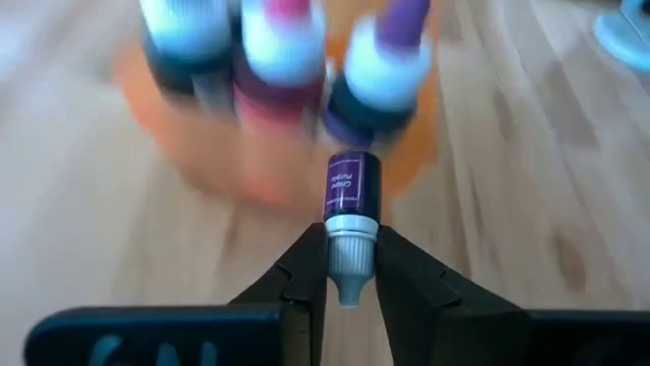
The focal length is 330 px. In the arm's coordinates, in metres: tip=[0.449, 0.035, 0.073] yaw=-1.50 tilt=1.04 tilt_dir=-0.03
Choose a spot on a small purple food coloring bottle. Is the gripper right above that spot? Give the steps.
Small purple food coloring bottle: at (352, 185)
Where the gripper would land: (357, 243)
Gap right in the picture ~ -0.005 m
Gap up in the picture ~ 0.008 m
Picture right, in the arm's axes = (cos(yaw), sin(yaw)) = (cos(-1.50), sin(-1.50)) = (0.071, -0.997)
Picture up, in the arm's axes = (-sin(yaw), cos(yaw)) = (0.997, 0.071)
Move = gap right * picture right + gap up * picture up = -0.005 * (0.071, -0.997) + 0.008 * (0.997, 0.071) = (0.008, 0.006) m
Goal = tip + move = (0.449, 0.035) + (0.008, 0.006) = (0.457, 0.041) m
Length of the move = sqrt(0.008**2 + 0.006**2) = 0.010 m
Lined up (within 0.02 m)? 0.010 < 0.02, so yes
